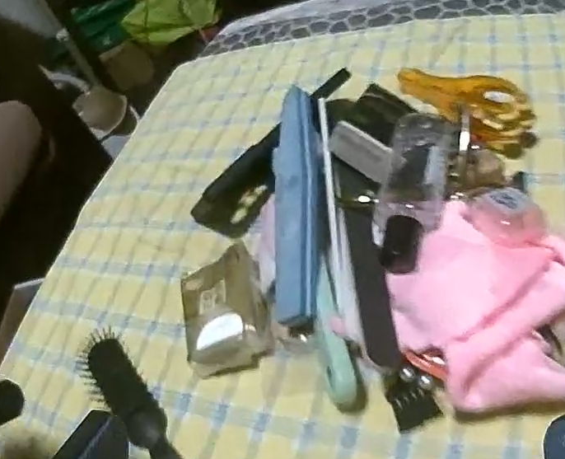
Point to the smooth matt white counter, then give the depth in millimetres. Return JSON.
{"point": null, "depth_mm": null}

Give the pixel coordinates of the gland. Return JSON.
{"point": null}

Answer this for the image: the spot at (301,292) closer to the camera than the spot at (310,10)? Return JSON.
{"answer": true}

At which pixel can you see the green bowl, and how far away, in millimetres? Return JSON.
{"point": null, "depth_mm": null}

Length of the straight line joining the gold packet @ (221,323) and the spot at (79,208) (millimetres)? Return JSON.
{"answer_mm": 814}

